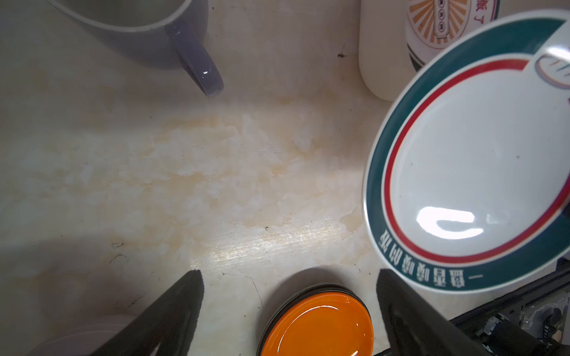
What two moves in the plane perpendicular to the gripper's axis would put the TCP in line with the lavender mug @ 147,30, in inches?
Left 2.9 in; up 4.0 in
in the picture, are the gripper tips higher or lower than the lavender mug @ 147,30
Lower
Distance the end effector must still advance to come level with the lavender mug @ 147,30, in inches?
2.6 in
